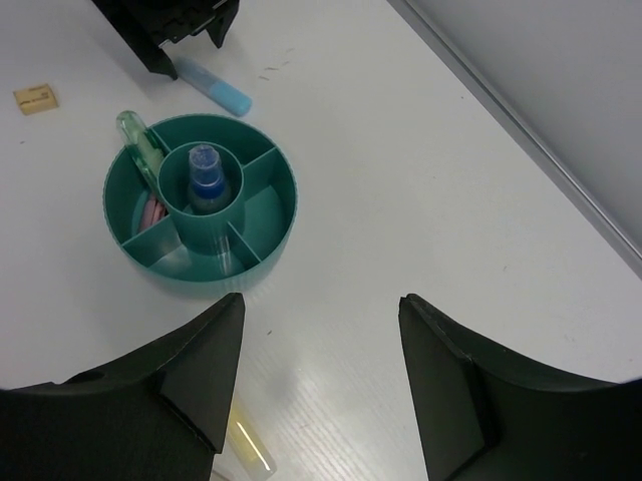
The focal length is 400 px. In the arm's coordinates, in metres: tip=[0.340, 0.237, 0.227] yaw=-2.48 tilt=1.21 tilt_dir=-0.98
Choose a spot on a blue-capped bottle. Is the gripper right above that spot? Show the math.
Blue-capped bottle: at (205, 173)
Where the gripper would land: (276, 355)
Offset right in the image ≈ -0.060 m
Offset up in the image ≈ 0.100 m
Image right, in the arm's axes = (cos(yaw), sin(yaw)) = (cos(-2.48), sin(-2.48)) = (-0.789, -0.614)
Image up, in the arm's axes = (-sin(yaw), cos(yaw)) = (0.614, -0.789)
Move = offset right × image right + offset up × image up = -0.060 × (-0.789, -0.614) + 0.100 × (0.614, -0.789) = (0.109, -0.042) m
New position = tip + move = (0.340, 0.237) + (0.109, -0.042) = (0.449, 0.195) m
Length of the move = √(0.109² + (-0.042)²) = 0.117 m
Lined up (within 0.02 m)? 0.117 ≥ 0.02, so no
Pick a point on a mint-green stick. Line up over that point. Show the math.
Mint-green stick: at (138, 144)
Where the gripper would land: (276, 355)
Offset right in the image ≈ -0.119 m
Offset up in the image ≈ 0.148 m
Image right, in the arm's axes = (cos(yaw), sin(yaw)) = (cos(-2.48), sin(-2.48)) = (-0.789, -0.614)
Image up, in the arm's axes = (-sin(yaw), cos(yaw)) = (0.614, -0.789)
Move = offset right × image right + offset up × image up = -0.119 × (-0.789, -0.614) + 0.148 × (0.614, -0.789) = (0.185, -0.044) m
New position = tip + move = (0.340, 0.237) + (0.185, -0.044) = (0.525, 0.193) m
Length of the move = √(0.185² + (-0.044)²) = 0.190 m
Lined up before the move (within 0.02 m)? 0.190 ≥ 0.02, so no
